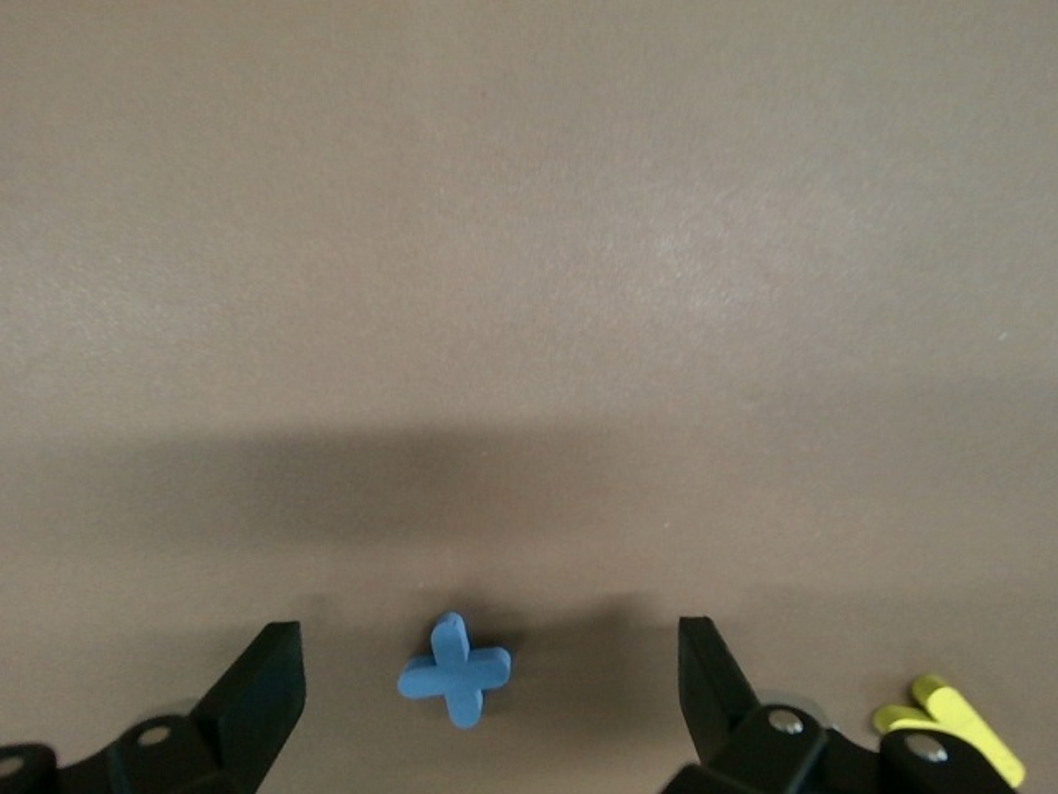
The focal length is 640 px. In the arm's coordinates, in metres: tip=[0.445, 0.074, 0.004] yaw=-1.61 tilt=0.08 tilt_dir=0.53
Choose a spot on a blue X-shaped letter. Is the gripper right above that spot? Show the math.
Blue X-shaped letter: at (455, 669)
Where the gripper would land: (495, 615)
Offset right in the picture ≈ -0.011 m
Offset up in the picture ≈ -0.011 m
Picture right, in the arm's axes = (cos(yaw), sin(yaw)) = (cos(-1.61), sin(-1.61)) = (-0.039, -0.999)
Picture up, in the arm's axes = (-sin(yaw), cos(yaw)) = (0.999, -0.039)
Move = offset right · picture right + offset up · picture up = -0.011 · (-0.039, -0.999) + (-0.011) · (0.999, -0.039) = (-0.011, 0.011) m
Goal = tip + move = (0.445, 0.074) + (-0.011, 0.011) = (0.434, 0.085) m
Length of the move = √((-0.011)² + 0.011²) = 0.016 m
Lined up (within 0.02 m)? 0.016 < 0.02, so yes
